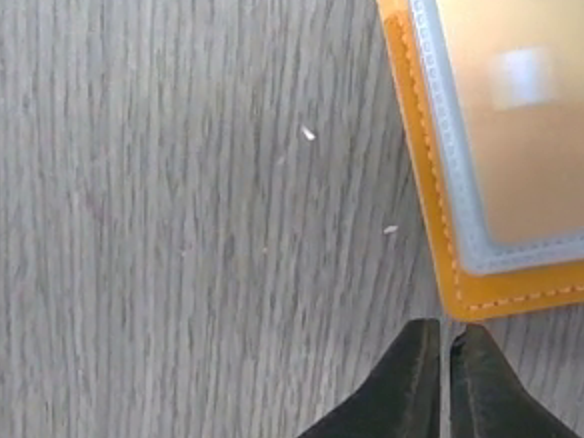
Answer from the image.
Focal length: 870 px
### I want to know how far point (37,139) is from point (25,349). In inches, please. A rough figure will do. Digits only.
2

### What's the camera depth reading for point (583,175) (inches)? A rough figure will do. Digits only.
5

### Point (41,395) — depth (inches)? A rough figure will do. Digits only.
7

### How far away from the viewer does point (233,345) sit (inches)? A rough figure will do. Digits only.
7

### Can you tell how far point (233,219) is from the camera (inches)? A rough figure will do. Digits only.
7

